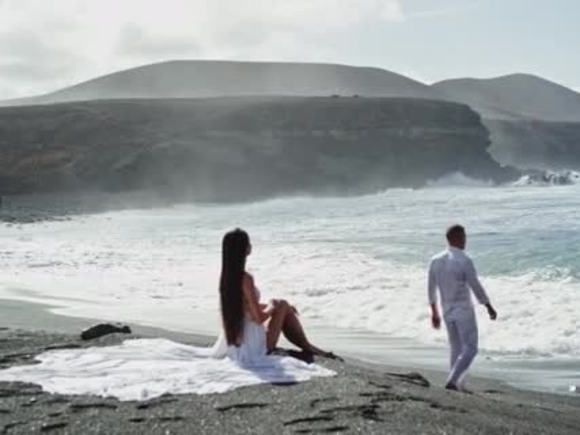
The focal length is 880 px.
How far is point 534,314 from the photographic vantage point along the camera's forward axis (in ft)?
43.4

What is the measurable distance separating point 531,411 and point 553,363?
3726mm

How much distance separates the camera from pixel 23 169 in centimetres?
7046

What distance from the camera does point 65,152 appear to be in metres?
72.9

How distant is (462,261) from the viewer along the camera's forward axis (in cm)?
845

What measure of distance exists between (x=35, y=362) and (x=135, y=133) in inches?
2705

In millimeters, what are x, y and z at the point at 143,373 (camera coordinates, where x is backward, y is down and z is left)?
(-7560, 1335, 1259)

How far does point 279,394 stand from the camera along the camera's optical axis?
6.95 m

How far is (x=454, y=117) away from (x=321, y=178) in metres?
16.9

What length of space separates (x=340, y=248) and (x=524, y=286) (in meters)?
8.91

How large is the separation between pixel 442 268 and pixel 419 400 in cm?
191

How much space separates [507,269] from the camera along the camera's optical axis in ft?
59.8

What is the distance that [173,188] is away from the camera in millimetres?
65222

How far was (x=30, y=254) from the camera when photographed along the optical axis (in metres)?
25.4

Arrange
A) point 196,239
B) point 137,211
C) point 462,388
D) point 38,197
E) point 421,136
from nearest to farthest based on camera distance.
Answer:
point 462,388 < point 196,239 < point 137,211 < point 38,197 < point 421,136

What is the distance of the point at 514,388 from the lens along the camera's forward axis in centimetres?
933

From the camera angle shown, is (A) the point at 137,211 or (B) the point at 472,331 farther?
(A) the point at 137,211

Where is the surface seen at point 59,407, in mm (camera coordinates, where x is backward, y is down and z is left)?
(-6659, 1432, 1745)

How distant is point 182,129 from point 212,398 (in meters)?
68.6

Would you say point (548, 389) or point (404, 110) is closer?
point (548, 389)

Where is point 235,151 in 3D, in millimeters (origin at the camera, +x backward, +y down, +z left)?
(-71017, -5315, 4381)

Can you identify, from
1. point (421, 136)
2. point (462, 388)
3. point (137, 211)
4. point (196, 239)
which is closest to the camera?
point (462, 388)

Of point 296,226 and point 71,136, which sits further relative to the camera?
point 71,136
